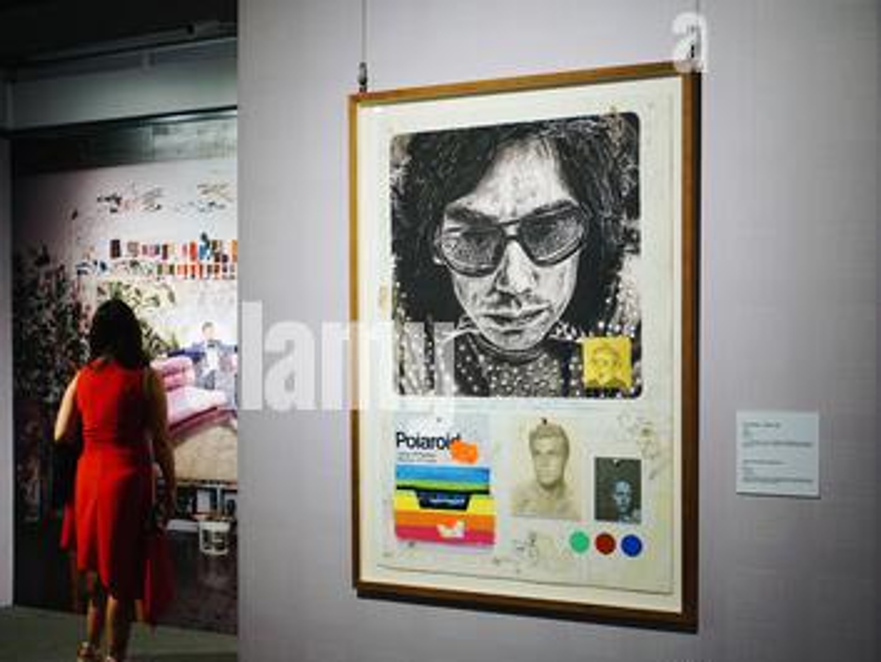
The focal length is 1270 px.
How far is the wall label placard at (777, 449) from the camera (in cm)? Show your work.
Edges: (777, 410), (777, 497)
True span: about 17.9 cm
Span in the image = 497 - 410 = 87 px
Distance = focal length * true span / span in the image = 1270 * 17.9 / 87 = 261.3 cm
